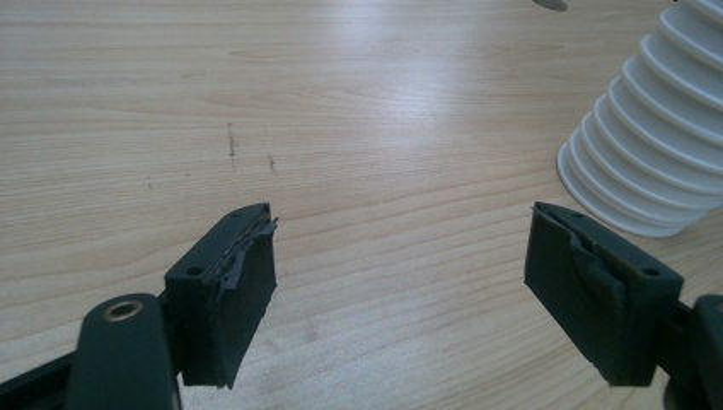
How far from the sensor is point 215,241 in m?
0.077

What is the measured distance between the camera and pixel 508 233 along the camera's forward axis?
0.210 meters

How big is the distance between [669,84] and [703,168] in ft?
0.147

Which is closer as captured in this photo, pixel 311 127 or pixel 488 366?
pixel 488 366

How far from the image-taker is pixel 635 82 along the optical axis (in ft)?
0.635

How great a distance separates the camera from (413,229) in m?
0.200

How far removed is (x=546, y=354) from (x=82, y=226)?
22.1 centimetres

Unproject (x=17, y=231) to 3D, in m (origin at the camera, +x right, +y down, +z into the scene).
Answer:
(-0.153, 0.012, 0.163)

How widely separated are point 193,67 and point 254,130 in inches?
3.10

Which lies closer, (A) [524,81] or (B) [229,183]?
(B) [229,183]

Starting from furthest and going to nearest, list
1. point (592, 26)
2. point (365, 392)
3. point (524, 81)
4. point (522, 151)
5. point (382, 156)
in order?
point (592, 26), point (524, 81), point (522, 151), point (382, 156), point (365, 392)

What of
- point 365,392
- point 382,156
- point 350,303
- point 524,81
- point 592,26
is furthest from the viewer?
point 592,26

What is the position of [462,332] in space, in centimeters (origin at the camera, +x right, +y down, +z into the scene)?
(4.6, 5.8, 16.8)

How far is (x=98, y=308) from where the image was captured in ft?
0.209

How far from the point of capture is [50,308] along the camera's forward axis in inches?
5.73

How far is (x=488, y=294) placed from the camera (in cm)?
18.3

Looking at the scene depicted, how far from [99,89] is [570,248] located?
10.61 inches

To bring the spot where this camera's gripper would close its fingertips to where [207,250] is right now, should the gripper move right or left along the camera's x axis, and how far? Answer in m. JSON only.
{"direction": "left", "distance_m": 0.041}

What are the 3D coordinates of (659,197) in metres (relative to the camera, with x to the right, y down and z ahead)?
(0.162, -0.004, 0.201)

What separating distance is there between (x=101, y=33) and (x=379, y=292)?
274 millimetres

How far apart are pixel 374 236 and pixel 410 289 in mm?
33

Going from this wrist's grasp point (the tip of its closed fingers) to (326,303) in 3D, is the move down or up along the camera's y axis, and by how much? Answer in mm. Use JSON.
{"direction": "down", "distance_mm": 36}

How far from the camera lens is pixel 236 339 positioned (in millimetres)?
75

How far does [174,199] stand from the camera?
0.188 meters

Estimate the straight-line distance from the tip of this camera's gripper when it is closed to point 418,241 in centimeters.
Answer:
8.6

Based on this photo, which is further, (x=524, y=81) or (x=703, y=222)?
(x=524, y=81)

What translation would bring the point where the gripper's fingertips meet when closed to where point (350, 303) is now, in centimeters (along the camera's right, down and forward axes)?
(-1.5, 3.7, 5.5)
